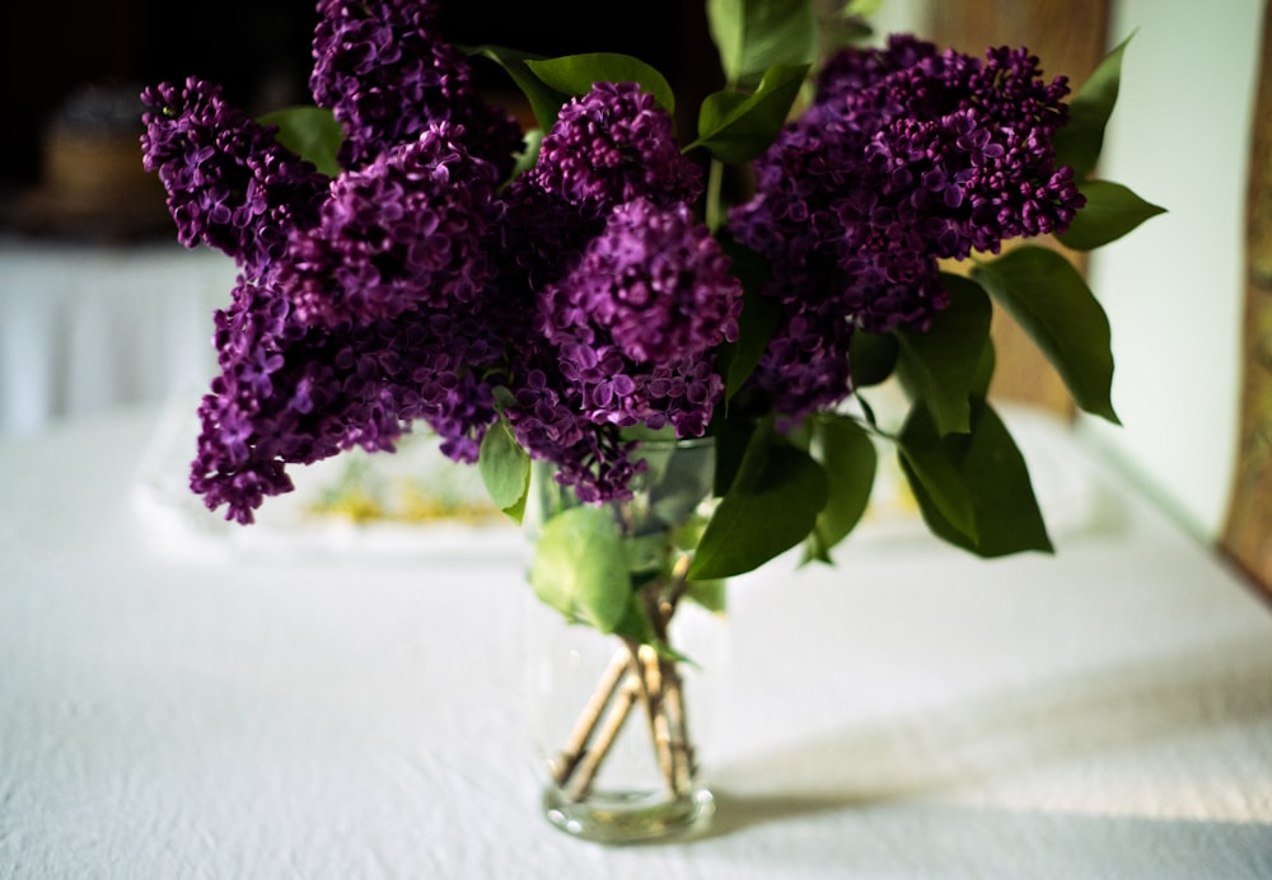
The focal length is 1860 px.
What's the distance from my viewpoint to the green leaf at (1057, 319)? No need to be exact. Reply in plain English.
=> 76 cm, roughly.
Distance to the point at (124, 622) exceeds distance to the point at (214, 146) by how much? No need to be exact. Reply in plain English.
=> I'd say 37 cm.
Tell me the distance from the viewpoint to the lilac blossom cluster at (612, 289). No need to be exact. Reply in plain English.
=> 65 cm, roughly.
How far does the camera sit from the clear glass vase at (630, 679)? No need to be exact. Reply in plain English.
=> It's 86 cm away.
